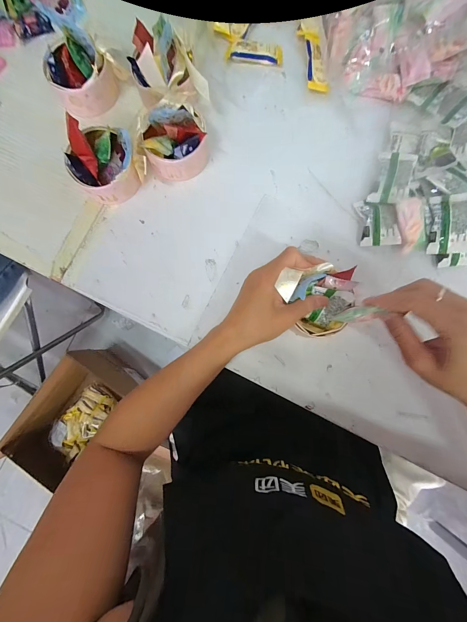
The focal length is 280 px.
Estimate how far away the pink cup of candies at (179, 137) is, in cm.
34.5
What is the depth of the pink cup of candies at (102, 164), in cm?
34.5
